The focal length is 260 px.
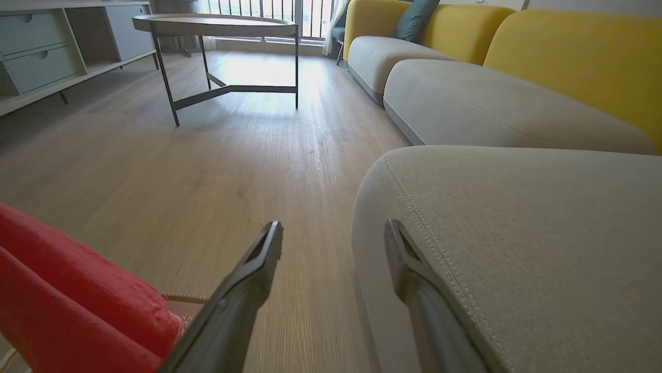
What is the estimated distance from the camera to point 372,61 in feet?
5.91

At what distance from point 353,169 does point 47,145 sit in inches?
53.55

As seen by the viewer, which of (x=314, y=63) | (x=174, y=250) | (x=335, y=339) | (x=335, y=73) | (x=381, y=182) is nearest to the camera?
(x=381, y=182)

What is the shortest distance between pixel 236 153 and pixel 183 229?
0.47m

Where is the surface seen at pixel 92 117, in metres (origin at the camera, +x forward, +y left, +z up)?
(1.356, 1.287, 0.375)

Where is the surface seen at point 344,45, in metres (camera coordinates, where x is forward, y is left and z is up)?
(2.762, -0.162, 1.517)

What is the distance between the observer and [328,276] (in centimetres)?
64.6

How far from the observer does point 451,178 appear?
37.2 cm

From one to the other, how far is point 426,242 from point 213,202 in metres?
0.74

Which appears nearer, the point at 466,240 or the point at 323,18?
the point at 466,240

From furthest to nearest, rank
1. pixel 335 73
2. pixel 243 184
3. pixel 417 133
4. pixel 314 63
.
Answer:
pixel 314 63, pixel 335 73, pixel 417 133, pixel 243 184

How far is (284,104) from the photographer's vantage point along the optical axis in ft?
5.53

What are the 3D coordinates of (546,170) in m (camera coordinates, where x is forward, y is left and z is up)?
(0.396, -0.342, 0.024)

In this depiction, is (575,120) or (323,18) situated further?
(323,18)

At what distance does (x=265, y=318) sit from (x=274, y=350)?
7.0 centimetres

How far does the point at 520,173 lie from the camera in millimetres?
383

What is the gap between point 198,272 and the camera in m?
0.63

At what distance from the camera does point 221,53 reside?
3.08m

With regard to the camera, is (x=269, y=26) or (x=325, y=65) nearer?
(x=269, y=26)

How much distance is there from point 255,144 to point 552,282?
1156 mm

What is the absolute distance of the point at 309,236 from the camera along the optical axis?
75.0 centimetres

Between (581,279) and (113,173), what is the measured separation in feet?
4.19

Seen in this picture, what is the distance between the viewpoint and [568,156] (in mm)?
454
